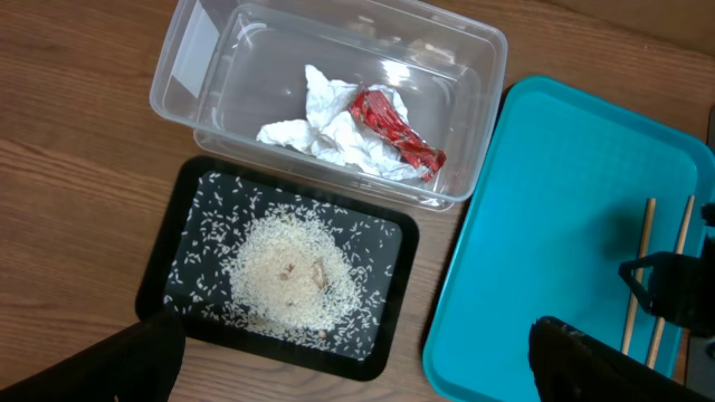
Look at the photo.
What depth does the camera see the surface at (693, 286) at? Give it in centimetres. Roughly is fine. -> 34
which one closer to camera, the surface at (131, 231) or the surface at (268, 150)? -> surface at (268, 150)
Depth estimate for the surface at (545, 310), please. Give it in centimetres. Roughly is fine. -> 45
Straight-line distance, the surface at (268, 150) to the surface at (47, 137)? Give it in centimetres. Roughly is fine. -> 28
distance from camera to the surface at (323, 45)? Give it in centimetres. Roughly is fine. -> 45
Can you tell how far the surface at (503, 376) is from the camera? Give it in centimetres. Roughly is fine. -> 44
